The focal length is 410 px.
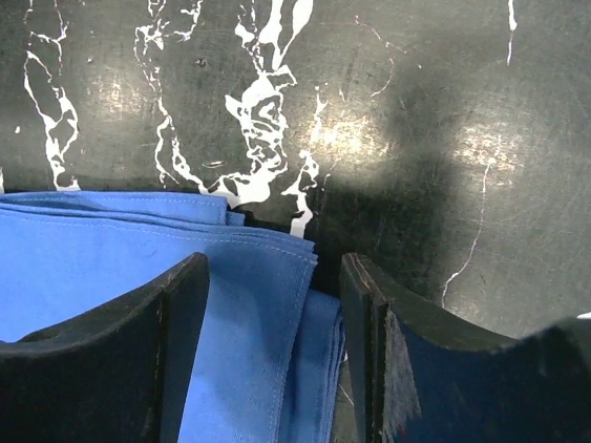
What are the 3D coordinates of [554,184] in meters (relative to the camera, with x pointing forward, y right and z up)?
(0.134, 0.085, 0.012)

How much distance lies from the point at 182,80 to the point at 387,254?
0.10 meters

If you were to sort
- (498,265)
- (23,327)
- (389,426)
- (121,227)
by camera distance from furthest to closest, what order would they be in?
(23,327), (121,227), (498,265), (389,426)

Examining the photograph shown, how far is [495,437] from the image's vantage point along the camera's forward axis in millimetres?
48

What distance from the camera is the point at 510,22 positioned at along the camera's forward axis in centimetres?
12.7

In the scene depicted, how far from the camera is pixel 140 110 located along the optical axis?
16.6cm

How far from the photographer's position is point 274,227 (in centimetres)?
16.2

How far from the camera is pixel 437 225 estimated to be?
14.6 centimetres

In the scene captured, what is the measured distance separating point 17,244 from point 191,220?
78 millimetres

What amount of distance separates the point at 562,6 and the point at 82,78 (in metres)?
0.18

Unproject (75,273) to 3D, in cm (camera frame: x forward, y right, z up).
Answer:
(17.3, -9.3, -2.2)

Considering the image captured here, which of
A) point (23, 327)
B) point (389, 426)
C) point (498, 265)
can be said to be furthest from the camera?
point (23, 327)

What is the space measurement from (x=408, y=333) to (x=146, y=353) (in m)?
0.05

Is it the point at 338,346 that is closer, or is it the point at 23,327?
the point at 338,346

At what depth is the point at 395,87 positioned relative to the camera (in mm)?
140

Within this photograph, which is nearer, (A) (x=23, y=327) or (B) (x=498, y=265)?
(B) (x=498, y=265)

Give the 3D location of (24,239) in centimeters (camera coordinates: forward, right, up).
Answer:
(17.2, -11.3, -0.8)

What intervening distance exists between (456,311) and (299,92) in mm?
98

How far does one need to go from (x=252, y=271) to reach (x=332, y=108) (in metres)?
0.07

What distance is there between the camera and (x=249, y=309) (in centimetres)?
15.6

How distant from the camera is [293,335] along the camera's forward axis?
15.1cm

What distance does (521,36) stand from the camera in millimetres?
127
